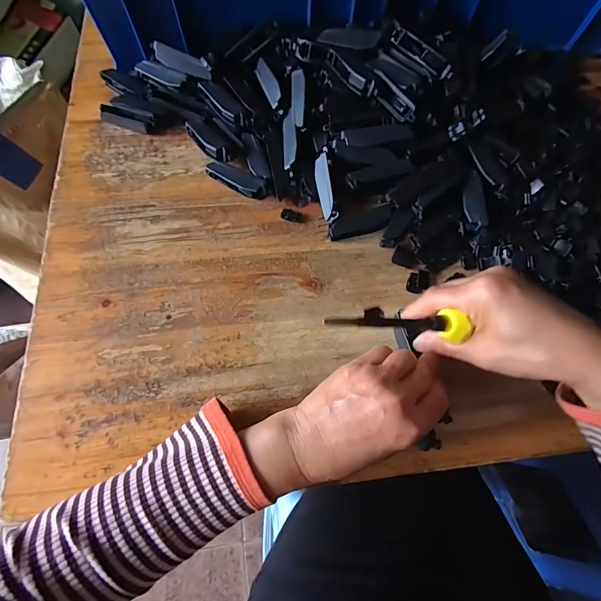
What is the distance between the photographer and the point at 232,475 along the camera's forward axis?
0.220m

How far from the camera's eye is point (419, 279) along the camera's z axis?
333 millimetres

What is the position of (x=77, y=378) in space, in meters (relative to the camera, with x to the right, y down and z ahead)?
(-0.193, 0.067, 0.295)

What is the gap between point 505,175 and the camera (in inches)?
13.52

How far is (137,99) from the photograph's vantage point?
39.5 cm

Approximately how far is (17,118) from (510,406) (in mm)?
745

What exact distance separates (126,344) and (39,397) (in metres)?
0.079

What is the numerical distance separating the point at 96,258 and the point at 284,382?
222 mm

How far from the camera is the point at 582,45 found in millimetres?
448

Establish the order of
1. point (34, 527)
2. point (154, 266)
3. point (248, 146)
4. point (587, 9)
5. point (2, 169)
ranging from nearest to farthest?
point (34, 527) < point (154, 266) < point (248, 146) < point (587, 9) < point (2, 169)

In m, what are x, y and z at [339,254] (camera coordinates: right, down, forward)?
(0.039, -0.046, 0.346)

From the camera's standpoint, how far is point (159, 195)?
36.5cm

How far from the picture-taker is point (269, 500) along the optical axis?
0.732ft

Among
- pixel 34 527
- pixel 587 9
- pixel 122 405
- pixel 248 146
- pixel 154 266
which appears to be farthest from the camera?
pixel 587 9

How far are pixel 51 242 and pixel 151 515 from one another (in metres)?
0.281

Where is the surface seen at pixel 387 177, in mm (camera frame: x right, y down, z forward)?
(88, -124, 345)

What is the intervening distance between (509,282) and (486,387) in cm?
11.3

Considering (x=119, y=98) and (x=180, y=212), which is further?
(x=119, y=98)

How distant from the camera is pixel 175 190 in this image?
1.208ft

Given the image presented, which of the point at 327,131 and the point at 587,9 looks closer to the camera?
the point at 327,131

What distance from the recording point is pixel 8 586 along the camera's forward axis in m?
0.193

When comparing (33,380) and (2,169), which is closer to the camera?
(33,380)

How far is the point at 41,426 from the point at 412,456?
11.97 inches
